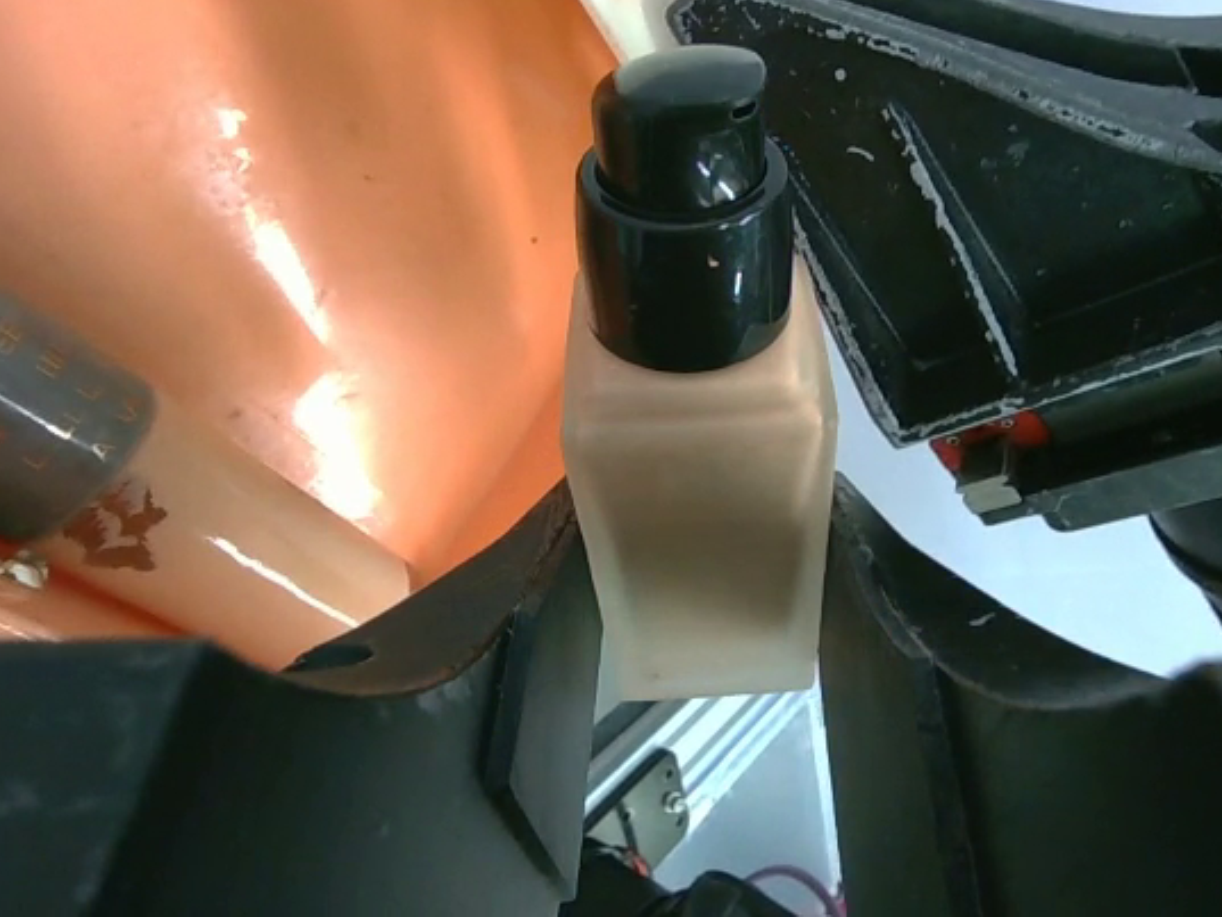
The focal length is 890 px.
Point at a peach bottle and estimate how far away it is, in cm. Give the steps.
Position in the image: (699, 428)
Edges: (567, 380), (826, 362)
Apparent span = √((826 - 567)² + (380 - 362)²) = 260 px
Real span ≈ 3.0 cm
Depth = focal length · real span / apparent span = 890 · 3.0 / 260 = 10.3 cm
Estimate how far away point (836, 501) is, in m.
0.124
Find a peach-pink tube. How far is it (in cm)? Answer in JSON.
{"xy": [199, 535], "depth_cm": 14.0}
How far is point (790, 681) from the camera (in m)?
0.141
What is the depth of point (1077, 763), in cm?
4.5
